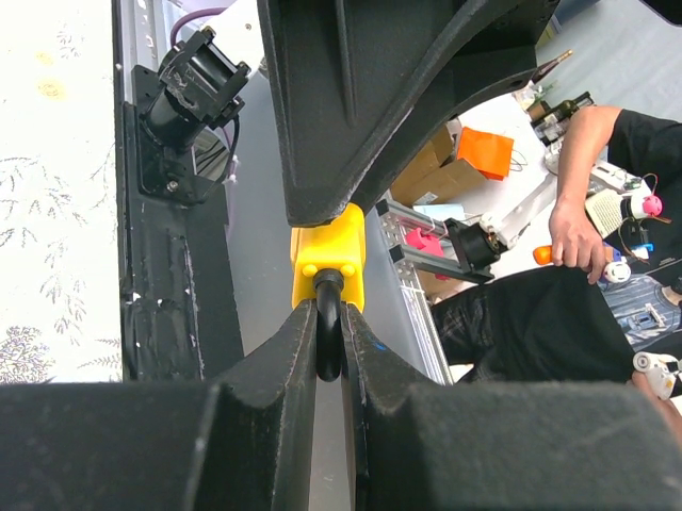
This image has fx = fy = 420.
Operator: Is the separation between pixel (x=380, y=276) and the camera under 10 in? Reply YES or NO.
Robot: NO
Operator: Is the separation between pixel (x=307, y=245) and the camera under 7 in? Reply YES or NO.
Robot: YES
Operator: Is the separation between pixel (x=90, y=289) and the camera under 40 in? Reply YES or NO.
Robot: YES
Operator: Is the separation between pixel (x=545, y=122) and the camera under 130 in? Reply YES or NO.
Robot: YES
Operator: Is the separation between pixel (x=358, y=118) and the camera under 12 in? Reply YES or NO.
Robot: YES
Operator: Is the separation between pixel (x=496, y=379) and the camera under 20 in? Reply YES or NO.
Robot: NO
